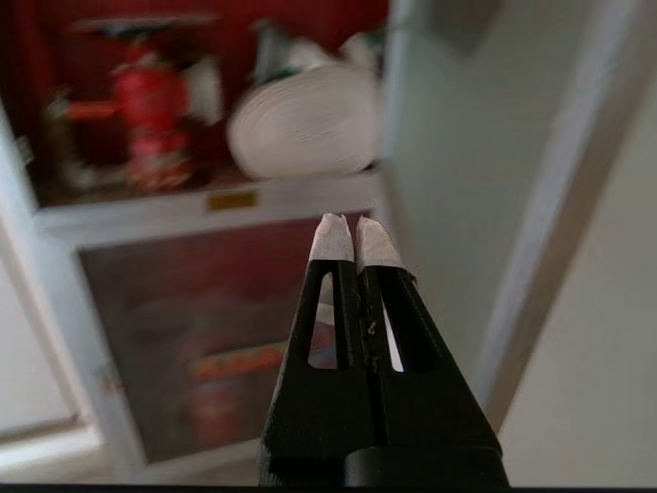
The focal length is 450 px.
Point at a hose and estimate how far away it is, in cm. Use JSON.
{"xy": [306, 127], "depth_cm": 79.7}
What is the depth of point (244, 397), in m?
1.096
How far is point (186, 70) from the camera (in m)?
0.727
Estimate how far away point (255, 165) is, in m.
0.806
